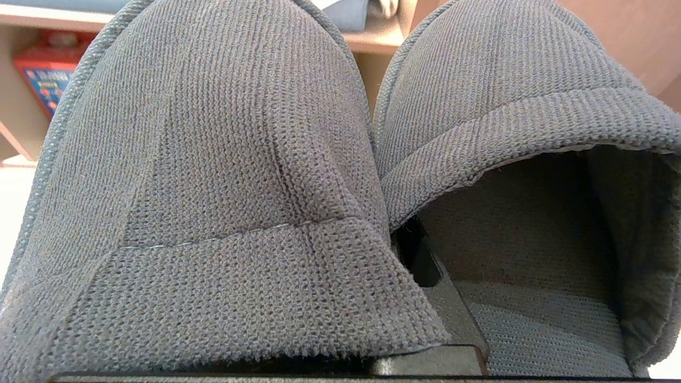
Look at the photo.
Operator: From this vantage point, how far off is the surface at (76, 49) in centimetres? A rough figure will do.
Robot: 73
